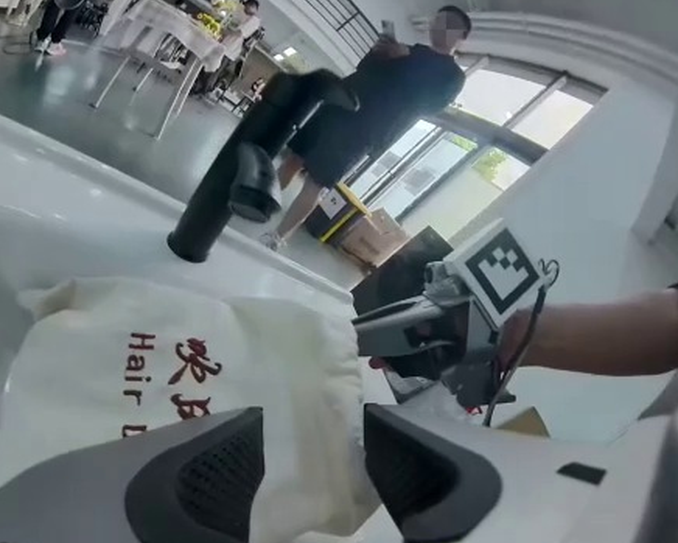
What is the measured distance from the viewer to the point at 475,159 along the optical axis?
112.18 inches

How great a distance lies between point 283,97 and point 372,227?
2474 mm

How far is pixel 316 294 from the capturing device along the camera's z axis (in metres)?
0.357

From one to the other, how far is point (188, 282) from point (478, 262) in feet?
0.799

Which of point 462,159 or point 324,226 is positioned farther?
point 462,159

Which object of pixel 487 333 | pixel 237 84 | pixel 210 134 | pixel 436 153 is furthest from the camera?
pixel 237 84

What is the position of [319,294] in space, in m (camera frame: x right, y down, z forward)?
(-0.030, 0.037, 0.365)

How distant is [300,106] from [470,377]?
26.8 cm

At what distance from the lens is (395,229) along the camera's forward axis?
2.709 m

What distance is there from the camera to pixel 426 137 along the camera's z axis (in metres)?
3.476

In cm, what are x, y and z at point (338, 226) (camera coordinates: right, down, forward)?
(-0.5, -44.8, 231.4)

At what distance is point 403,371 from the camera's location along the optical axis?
0.235 meters

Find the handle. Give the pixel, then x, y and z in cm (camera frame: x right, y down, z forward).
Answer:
[324, 87], at (-0.7, -12.2, 13.6)

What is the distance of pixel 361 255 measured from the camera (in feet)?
9.153

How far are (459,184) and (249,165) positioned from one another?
3433 millimetres

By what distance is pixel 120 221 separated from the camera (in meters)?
0.154

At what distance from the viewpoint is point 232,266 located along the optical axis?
0.240 m

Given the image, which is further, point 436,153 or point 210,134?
point 436,153
